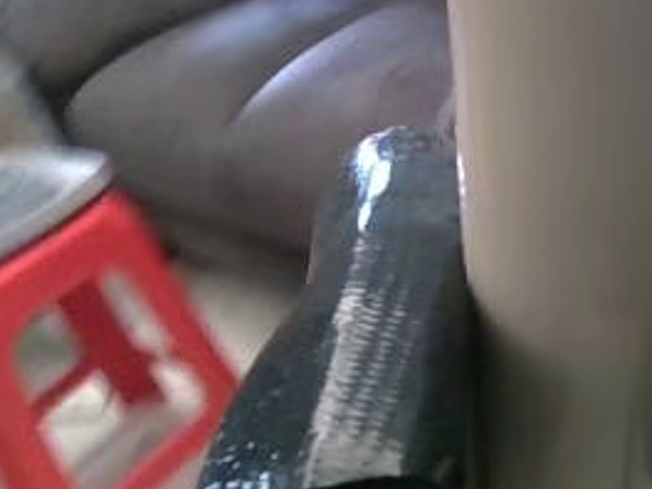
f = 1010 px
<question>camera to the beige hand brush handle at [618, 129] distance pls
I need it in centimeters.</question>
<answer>Approximately 5.8 centimeters.</answer>
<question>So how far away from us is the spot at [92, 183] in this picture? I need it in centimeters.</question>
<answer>Looks like 116.9 centimeters.</answer>
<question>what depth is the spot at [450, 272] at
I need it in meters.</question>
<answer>Approximately 0.070 meters.</answer>
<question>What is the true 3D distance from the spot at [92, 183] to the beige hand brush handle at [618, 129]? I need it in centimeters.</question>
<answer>114.6 centimeters</answer>
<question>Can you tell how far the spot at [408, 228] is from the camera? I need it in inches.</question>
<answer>About 2.8 inches.</answer>
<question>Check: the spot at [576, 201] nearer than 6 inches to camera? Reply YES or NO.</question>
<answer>YES</answer>
